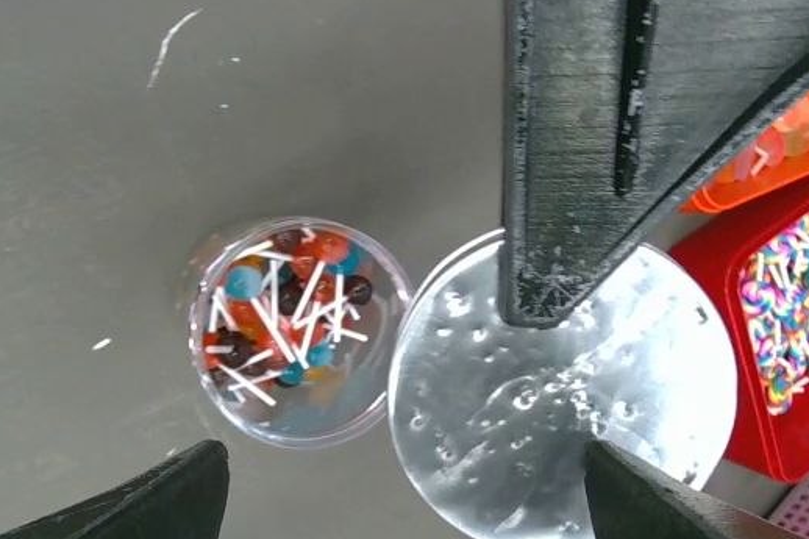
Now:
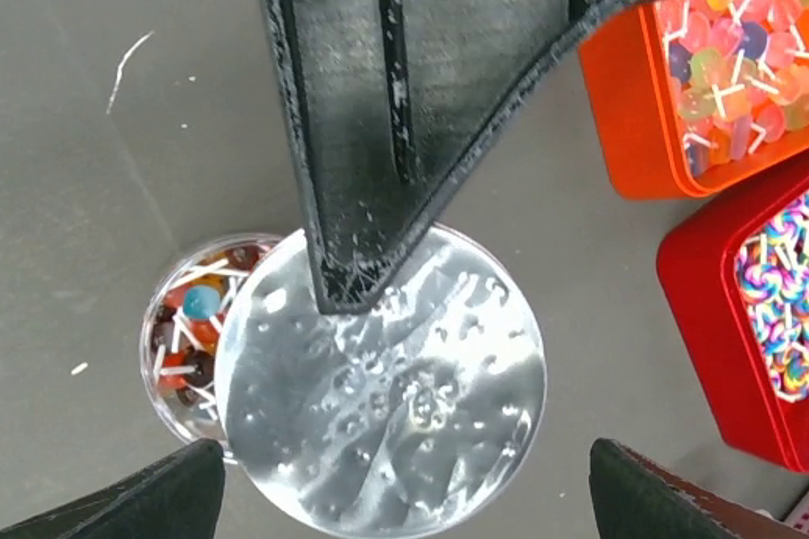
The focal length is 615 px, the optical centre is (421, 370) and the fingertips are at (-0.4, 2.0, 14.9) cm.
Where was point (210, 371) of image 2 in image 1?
[247, 354]
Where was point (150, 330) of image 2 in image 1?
[194, 307]
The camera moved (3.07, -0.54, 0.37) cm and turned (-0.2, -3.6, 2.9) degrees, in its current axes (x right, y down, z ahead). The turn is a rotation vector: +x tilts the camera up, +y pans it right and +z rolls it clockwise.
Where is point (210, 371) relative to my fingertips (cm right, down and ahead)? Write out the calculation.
In image 1: (247, 354)
Lens distortion: small
With the camera's turn undone = (247, 354) rotated by (0.2, 3.6, -2.9) degrees = (287, 360)
Disparity in x = 287 - 210 = 77 px
Pixels from centre = 287 - 421 = -134 px
Depth = (focal length × move right - pixels from centre × move ahead) / disparity = (615 × 3.07 - (-134) × 0.37) / 77 = (1888.05 - (-49.58)) / 77 = 1937.63 / 77 = 25.2 cm
Right of the camera = (x - centre x) × depth / focal length = (210 - 421) × 25.2 / 615 = -8.6 cm
Down from the camera = (y - centre y) × depth / focal length = (371 - 370) × 25.2 / 615 = 0.0 cm
Offset = (right, down, depth) - fingertips = (-8.6, 0.0, 25.2) - (-0.4, 2.0, 14.9) = (-8.2, -2.0, 10.3) cm
Between the fingers? no
